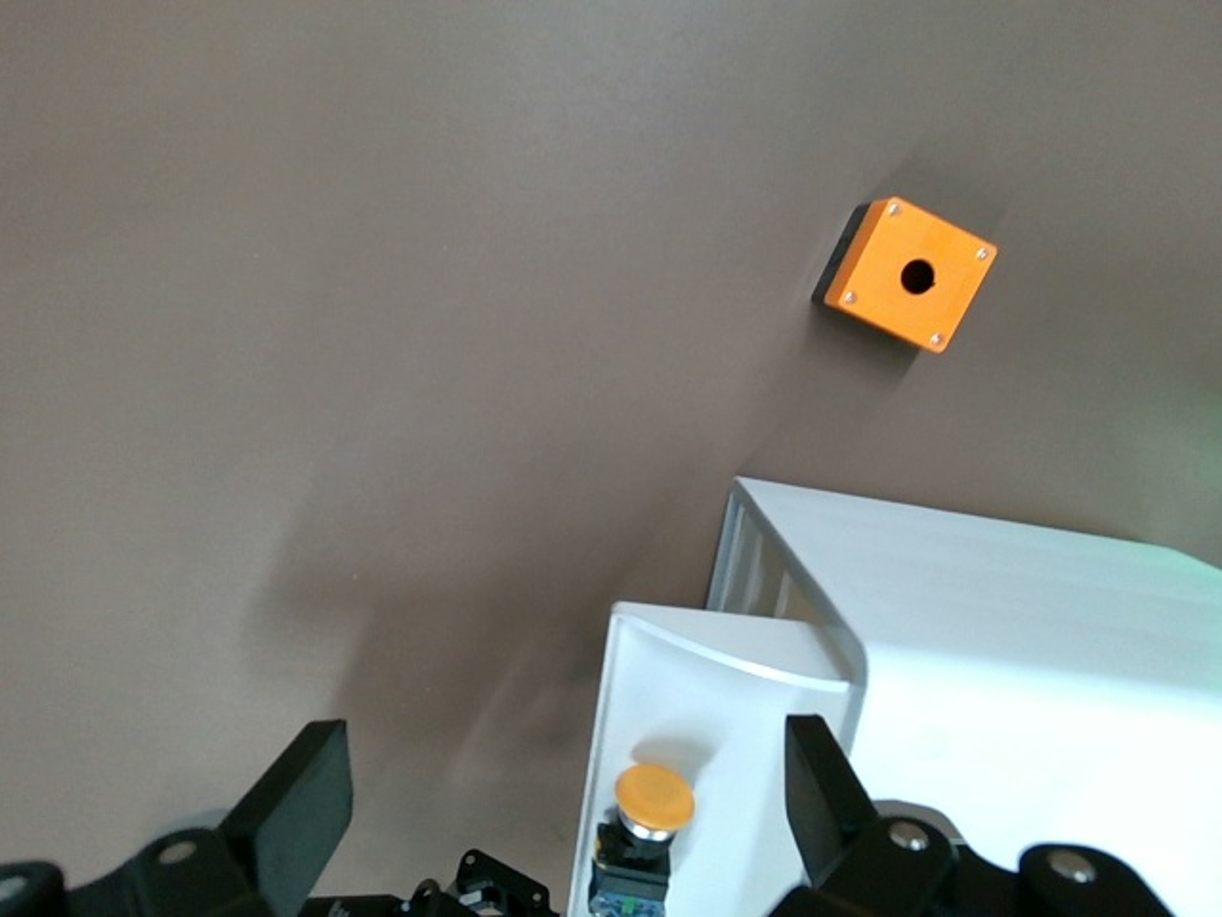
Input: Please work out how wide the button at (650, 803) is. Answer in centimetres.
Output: Roughly 3.3 cm
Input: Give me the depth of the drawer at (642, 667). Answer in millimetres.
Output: Roughly 325 mm
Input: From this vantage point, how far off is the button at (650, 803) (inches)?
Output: Roughly 12.6 in
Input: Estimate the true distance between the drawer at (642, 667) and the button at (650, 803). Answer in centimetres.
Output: Roughly 5.9 cm
